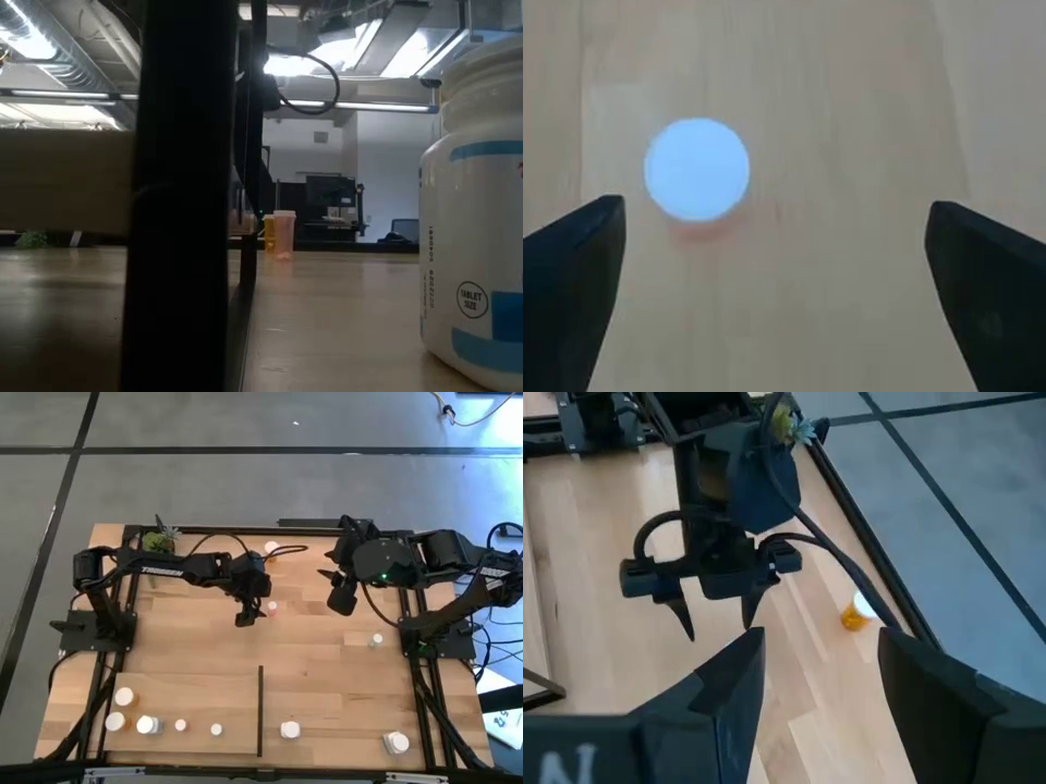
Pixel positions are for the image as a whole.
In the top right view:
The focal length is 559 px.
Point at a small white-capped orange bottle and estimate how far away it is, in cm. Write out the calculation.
Position in the image: (697, 172)
Opposite edges: (659, 208), (735, 132)
Size in pixels = √((735 - 659)² + (208 - 132)²) = 107 px
Real size ≈ 2.6 cm
Distance from the camera = focal length × real size / size in pixels = 559 × 2.6 / 107 = 13.6 cm
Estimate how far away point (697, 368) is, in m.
0.182
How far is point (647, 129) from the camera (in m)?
0.205
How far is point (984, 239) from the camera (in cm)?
8.5
